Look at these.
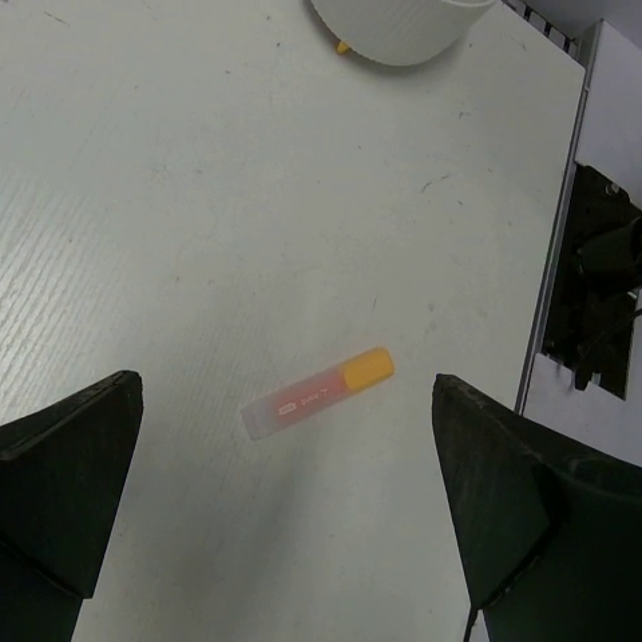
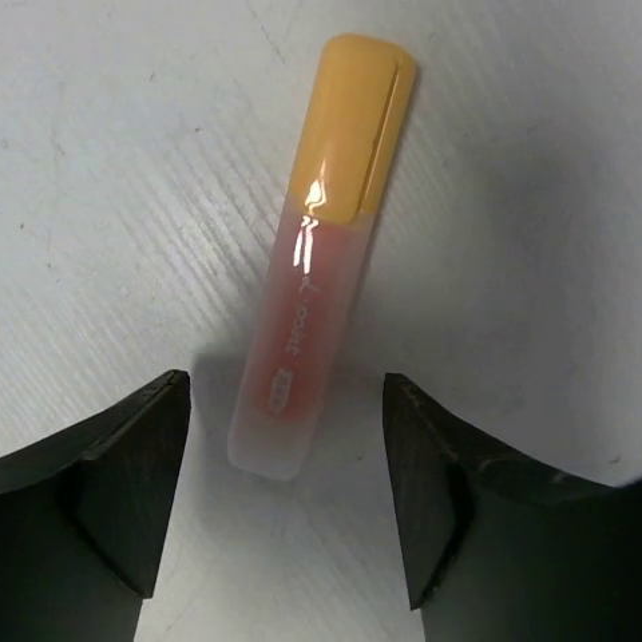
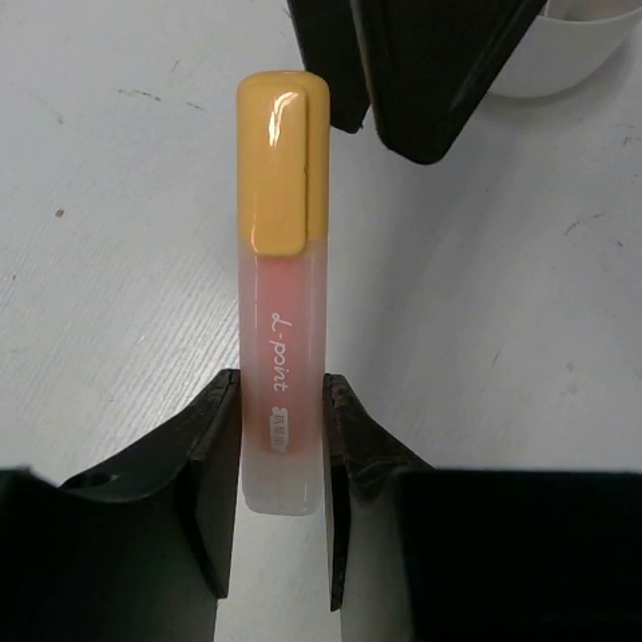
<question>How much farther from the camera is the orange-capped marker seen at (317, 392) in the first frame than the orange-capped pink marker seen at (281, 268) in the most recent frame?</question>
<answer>0.229 m.</answer>
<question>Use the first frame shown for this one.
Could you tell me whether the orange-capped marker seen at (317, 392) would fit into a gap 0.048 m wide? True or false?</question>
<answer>True.</answer>
